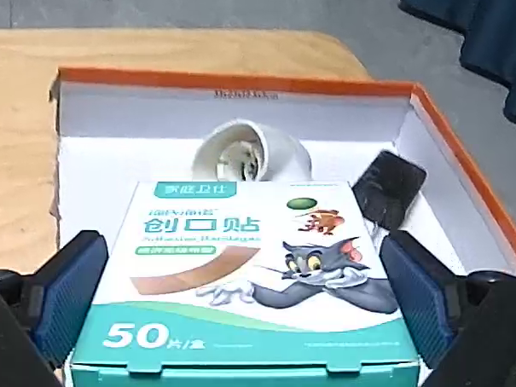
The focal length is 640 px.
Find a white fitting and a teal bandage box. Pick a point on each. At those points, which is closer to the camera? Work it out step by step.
White fitting: at (252, 157), depth ≈ 31.4 cm
Teal bandage box: at (248, 268), depth ≈ 12.4 cm
Comparison: 12.4 < 31.4
Closer to the camera: teal bandage box
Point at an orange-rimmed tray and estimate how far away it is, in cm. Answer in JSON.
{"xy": [478, 174], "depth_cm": 35.3}
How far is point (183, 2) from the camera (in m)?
1.363
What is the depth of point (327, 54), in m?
0.523
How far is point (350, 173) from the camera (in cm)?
39.5
